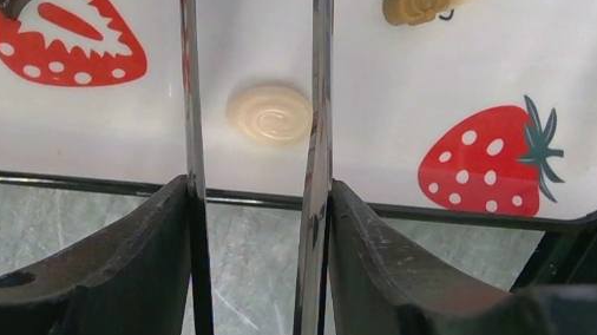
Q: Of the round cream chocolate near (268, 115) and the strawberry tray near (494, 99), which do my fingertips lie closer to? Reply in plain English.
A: Weighing the round cream chocolate near (268, 115) against the strawberry tray near (494, 99), the one closer to the hand is the round cream chocolate.
